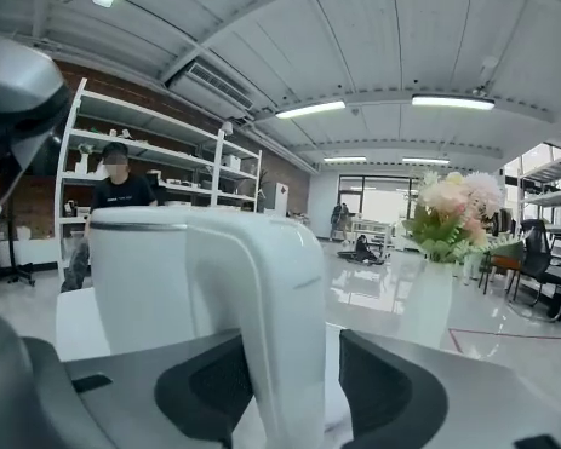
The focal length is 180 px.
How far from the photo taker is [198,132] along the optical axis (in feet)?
8.170

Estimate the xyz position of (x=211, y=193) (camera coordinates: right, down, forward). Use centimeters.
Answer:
(-106.6, -49.0, 275.2)

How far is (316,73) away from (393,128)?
221.9 centimetres

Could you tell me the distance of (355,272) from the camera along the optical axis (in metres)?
2.447

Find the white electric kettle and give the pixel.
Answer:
(139, 272)

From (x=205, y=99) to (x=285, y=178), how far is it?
3.287 metres

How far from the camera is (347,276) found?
2.265 m

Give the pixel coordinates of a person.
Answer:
(116, 182)

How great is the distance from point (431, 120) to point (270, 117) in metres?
3.234

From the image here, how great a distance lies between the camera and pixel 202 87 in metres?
2.388

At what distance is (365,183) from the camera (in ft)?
17.987

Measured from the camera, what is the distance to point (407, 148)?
12.033 feet

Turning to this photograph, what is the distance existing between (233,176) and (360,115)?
2792mm

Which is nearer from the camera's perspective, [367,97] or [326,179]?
[367,97]

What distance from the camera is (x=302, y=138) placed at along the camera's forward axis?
185.06 inches

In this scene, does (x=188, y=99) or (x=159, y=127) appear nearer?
(x=159, y=127)

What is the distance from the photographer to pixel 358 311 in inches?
52.60

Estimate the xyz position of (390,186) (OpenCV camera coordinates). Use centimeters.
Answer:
(341.8, -123.4, 505.3)

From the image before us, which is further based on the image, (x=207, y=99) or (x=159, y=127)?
(x=207, y=99)
